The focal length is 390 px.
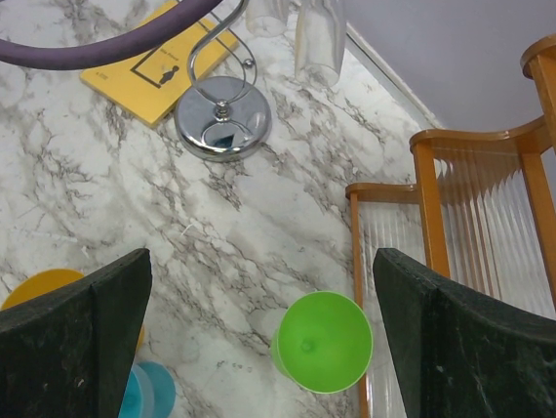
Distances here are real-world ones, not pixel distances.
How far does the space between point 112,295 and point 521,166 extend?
457 millimetres

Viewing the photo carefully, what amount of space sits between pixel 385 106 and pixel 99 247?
0.487 m

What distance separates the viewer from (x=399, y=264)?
0.122m

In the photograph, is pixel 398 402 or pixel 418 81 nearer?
pixel 398 402

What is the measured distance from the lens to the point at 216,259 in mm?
514

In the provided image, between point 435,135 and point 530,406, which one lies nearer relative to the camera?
point 530,406

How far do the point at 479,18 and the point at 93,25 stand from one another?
0.603 meters

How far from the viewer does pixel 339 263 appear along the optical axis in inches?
20.67

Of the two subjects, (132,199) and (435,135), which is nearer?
(435,135)

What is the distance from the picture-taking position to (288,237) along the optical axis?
533 mm

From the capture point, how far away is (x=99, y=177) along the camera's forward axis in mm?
546

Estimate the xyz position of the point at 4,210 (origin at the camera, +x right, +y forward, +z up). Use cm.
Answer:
(-37.0, 51.6, -0.2)

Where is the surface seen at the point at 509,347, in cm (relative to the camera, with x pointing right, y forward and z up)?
(3.9, 6.4, -2.3)

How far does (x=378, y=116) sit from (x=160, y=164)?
0.353 metres

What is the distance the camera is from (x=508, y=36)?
0.477m

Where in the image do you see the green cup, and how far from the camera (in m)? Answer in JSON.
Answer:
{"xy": [323, 341], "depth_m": 0.403}

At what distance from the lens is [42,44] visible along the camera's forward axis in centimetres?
62.6

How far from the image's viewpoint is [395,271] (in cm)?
12.2
